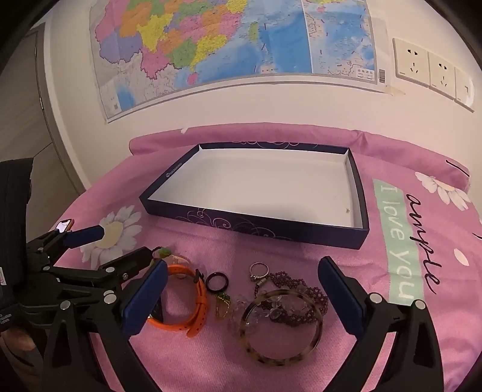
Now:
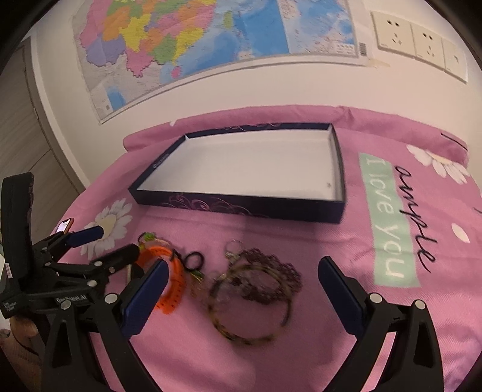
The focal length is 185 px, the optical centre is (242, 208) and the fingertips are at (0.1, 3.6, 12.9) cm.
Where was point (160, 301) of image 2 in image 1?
[183, 324]
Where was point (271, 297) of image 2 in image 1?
[301, 320]
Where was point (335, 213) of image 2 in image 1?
[356, 239]
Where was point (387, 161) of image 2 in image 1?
[399, 189]
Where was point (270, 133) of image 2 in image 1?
[288, 152]
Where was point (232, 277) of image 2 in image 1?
[261, 301]
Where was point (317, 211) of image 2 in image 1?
[339, 237]
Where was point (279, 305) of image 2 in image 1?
[309, 327]
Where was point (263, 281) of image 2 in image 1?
[294, 305]
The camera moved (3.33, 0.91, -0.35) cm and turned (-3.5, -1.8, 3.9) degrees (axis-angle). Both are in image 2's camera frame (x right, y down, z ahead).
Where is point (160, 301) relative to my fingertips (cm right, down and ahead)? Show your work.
Same point in image 1: (183, 324)
Lens distortion: too large to triangulate
Depth by eye ≈ 13.2 cm
Right of the camera ≈ -7.0 cm
Down from the camera ≈ 7.9 cm
From the fingertips = (right, down, depth) − fingertips = (-7.0, 7.9, 13.2) − (0.1, 3.6, 12.9) = (-7.1, 4.3, 0.3) cm
Between the fingers? no
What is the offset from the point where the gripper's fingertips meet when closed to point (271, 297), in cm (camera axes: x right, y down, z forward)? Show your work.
Same point in image 1: (301, 320)
Lens distortion: too large to triangulate
Depth by eye ≈ 13.0 cm
Right of the camera ≈ 2.3 cm
Down from the camera ≈ 6.8 cm
From the fingertips = (right, down, depth) − fingertips = (2.3, 6.8, 13.0) − (0.1, 3.6, 12.9) = (2.2, 3.2, 0.1) cm
Between the fingers? no
